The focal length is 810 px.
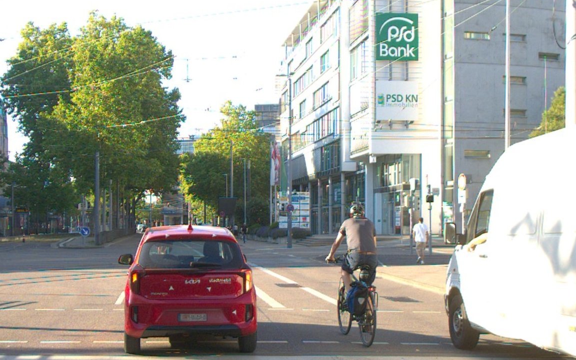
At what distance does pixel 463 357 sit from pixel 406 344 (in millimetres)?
1065

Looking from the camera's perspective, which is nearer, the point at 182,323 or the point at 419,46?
the point at 182,323

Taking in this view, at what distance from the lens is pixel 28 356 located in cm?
912

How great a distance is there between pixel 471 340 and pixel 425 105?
58566mm

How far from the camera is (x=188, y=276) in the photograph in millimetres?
9156

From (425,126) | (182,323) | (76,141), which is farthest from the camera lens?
(425,126)

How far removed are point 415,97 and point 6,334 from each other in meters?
58.6

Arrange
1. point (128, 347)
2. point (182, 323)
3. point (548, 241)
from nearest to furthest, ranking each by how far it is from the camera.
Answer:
1. point (548, 241)
2. point (182, 323)
3. point (128, 347)

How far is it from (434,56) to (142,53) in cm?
2848

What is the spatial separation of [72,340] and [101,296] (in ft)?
21.3

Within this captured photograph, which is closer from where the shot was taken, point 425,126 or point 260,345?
point 260,345

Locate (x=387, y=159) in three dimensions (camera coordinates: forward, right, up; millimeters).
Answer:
(71145, 8598, 1656)

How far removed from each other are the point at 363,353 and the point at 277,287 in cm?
1021

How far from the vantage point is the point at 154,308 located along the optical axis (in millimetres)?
8959

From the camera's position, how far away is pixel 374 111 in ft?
219

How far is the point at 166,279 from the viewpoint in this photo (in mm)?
8982

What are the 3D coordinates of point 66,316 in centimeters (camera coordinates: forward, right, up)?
(1318, -368, -216)

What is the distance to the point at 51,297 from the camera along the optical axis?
16.5 meters

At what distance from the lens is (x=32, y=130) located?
255 ft

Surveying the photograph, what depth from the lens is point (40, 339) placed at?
10619 millimetres

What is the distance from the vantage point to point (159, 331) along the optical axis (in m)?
9.03

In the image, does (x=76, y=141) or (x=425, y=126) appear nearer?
(x=76, y=141)

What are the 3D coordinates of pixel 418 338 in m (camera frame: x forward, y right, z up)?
(11.32, 1.82, -2.10)
